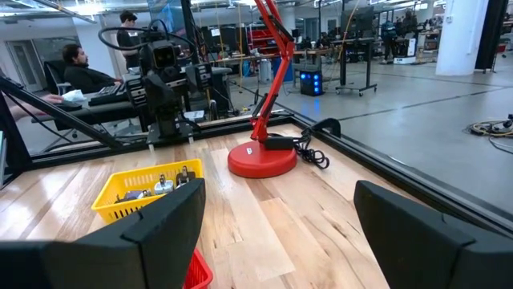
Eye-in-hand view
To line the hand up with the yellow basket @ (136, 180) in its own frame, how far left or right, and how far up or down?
Go 22 cm left and 16 cm down.
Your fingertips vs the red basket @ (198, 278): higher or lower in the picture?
The fingertips are higher in the picture.
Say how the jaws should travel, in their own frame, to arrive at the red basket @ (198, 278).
It's 7 cm left, 15 cm down and 9 cm forward.
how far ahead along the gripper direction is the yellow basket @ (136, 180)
About 31 cm.
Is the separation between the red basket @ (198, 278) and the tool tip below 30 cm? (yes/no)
Yes.
